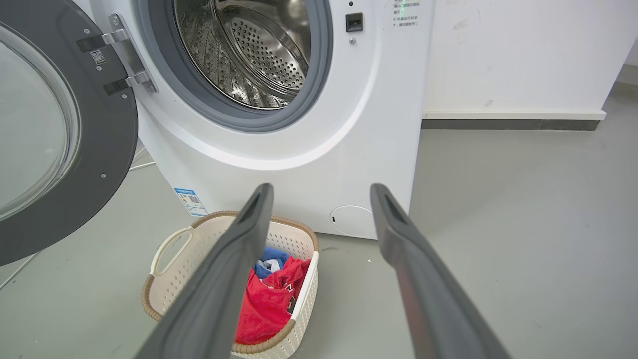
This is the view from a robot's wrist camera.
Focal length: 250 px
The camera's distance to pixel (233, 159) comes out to 54 centimeters.
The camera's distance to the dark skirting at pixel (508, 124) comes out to 89 centimeters.
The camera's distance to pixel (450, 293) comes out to 6 centimeters.
